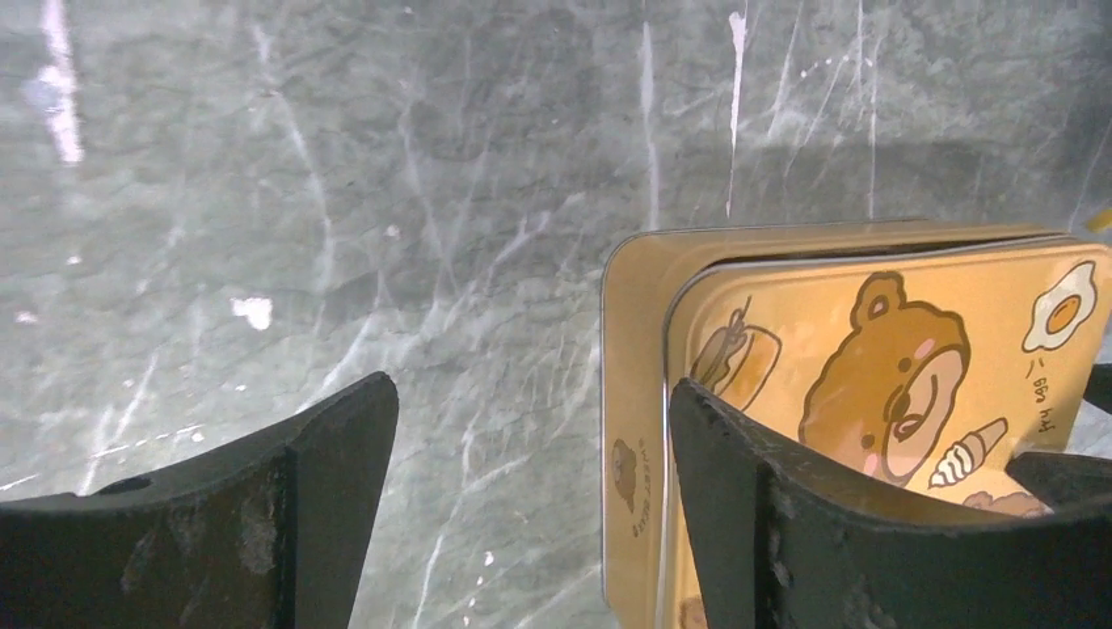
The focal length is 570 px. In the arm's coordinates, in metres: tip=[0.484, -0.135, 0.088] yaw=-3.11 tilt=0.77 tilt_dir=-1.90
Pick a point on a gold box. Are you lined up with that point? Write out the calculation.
Gold box: pixel (951, 308)
Where the gripper would land if it went straight down: (477, 332)
Error right in the picture ≈ 0.149 m
Error up in the picture ≈ 0.015 m
Picture right, in the arm's axes = (cos(yaw), sin(yaw)) = (cos(-3.11), sin(-3.11)) = (-1.000, -0.032)
Picture up, in the arm's axes = (-sin(yaw), cos(yaw)) = (0.032, -1.000)
Move = error right × picture right + error up × picture up = 0.149 × (-1.000, -0.032) + 0.015 × (0.032, -1.000) = (-0.149, -0.020) m
New position = tip + move = (0.484, -0.135) + (-0.149, -0.020) = (0.335, -0.155) m
Distance to move = √((-0.149)² + (-0.020)²) = 0.150 m
Lined up (within 0.02 m)? 0.150 ≥ 0.02, so no
